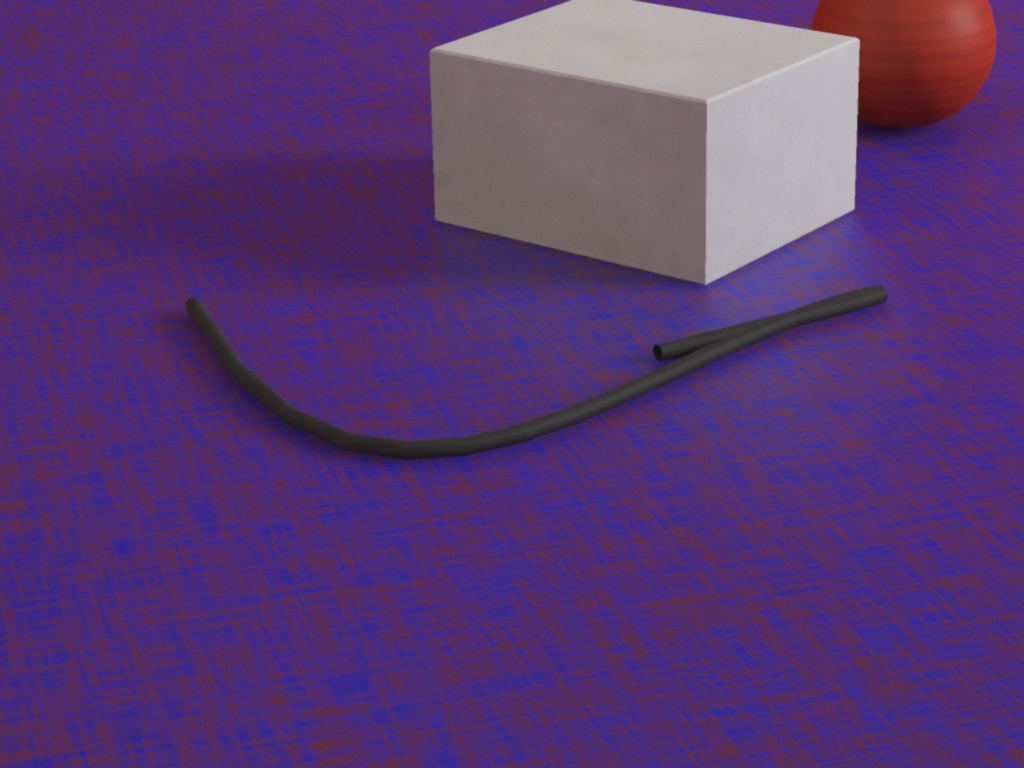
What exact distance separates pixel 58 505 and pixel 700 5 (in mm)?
491

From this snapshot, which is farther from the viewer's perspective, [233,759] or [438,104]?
[438,104]

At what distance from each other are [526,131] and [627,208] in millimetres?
40

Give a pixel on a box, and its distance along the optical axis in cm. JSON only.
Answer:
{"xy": [645, 134], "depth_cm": 72.9}

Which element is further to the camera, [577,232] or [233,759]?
[577,232]

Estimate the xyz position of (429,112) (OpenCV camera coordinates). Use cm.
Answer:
(-2.9, -9.4, 89.9)

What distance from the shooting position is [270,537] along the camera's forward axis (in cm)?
58.9

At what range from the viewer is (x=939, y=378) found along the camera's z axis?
667 mm

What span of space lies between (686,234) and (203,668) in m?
0.249

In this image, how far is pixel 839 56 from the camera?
0.763 m

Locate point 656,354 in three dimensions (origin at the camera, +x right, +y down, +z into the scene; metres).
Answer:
(0.038, -0.008, 0.684)

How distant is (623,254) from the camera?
2.454 feet

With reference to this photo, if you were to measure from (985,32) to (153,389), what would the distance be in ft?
1.066

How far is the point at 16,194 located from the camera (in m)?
0.824

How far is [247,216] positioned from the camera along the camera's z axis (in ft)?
2.622

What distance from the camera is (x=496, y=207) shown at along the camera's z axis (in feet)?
2.535

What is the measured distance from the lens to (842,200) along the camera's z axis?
0.784 m

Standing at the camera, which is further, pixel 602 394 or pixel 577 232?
pixel 577 232
